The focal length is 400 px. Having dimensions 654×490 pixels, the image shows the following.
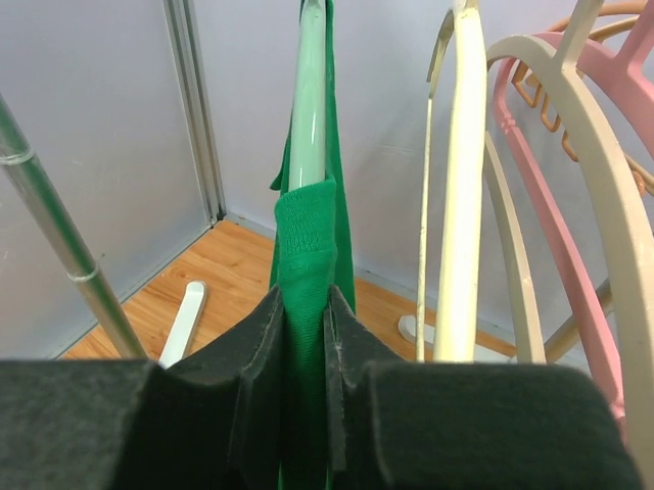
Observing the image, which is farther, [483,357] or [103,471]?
[483,357]

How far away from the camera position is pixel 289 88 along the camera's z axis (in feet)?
1.859

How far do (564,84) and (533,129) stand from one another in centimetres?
27.9

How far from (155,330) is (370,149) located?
0.414m

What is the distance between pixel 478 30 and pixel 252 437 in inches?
7.78

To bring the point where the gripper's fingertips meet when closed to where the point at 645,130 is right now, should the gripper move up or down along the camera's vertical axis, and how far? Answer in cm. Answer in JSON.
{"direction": "up", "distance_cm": 7.4}

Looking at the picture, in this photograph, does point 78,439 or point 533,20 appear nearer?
point 78,439

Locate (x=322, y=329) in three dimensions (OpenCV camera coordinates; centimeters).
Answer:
(0.0, 2.5, 11.4)

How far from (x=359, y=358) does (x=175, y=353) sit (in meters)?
0.527

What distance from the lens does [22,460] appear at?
29mm

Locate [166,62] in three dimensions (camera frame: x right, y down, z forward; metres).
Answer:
(-0.239, -0.272, 0.596)

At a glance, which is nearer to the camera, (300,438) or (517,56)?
(300,438)

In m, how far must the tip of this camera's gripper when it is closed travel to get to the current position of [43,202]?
0.234

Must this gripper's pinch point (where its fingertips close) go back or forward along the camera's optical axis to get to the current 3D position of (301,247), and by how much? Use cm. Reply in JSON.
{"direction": "back", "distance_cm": 2.8}

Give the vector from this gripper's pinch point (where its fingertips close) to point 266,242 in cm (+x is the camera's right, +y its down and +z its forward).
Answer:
(-10.1, -2.0, 59.3)

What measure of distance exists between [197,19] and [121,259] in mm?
394

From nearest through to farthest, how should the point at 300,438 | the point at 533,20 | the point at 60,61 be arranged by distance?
the point at 300,438
the point at 533,20
the point at 60,61

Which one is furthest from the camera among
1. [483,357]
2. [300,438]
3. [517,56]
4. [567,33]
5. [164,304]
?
[164,304]

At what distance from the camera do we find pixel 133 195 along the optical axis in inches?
24.88

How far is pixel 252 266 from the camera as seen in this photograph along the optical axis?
694 mm

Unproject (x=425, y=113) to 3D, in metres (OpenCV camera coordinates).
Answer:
(0.126, -0.160, 0.493)

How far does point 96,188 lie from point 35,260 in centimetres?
12.6

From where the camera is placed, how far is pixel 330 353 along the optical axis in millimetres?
85

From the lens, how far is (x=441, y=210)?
56.5 centimetres

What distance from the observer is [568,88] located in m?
0.187

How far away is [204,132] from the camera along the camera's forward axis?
687 mm

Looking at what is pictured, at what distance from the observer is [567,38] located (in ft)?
0.642
